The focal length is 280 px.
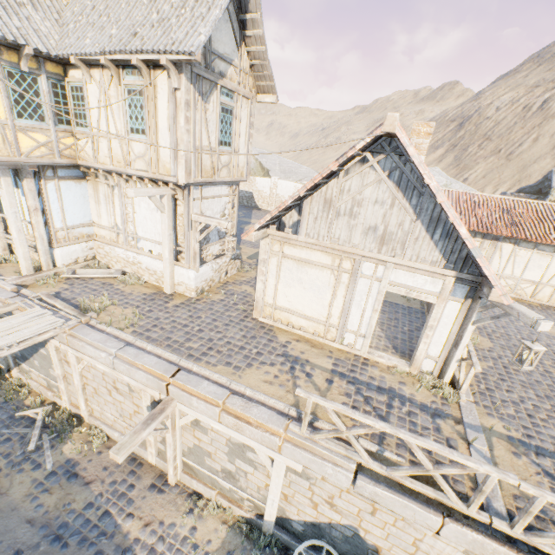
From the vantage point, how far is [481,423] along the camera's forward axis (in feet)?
21.1

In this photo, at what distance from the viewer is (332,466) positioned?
5.11 metres

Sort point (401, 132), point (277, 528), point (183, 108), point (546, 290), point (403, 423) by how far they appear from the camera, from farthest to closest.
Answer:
point (546, 290) > point (183, 108) > point (277, 528) > point (403, 423) > point (401, 132)

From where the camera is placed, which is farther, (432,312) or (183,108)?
(183,108)

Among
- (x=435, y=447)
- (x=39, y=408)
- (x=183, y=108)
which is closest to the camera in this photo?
(x=435, y=447)

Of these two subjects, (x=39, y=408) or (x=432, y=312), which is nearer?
(x=432, y=312)

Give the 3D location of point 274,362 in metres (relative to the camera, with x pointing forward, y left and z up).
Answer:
(7.48, 0.08, -2.30)

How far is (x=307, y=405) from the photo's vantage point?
16.9 ft

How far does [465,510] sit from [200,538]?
574 cm

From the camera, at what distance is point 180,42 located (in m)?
6.73

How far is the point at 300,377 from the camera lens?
709 centimetres

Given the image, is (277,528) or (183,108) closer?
(277,528)

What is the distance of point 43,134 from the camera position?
8.61 meters

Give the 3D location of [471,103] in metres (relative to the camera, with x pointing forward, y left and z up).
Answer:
(63.78, -44.55, 39.96)

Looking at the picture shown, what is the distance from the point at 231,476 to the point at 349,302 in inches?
209

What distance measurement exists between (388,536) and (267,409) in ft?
10.4

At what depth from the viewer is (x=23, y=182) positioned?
354 inches

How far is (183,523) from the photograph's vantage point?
21.7ft

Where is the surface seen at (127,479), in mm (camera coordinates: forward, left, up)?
(7430, 4028, -5421)

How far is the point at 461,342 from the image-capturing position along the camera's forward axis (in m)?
6.82

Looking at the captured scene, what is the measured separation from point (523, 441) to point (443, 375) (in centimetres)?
190

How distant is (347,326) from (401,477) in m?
3.87

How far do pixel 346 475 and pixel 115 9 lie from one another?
525 inches
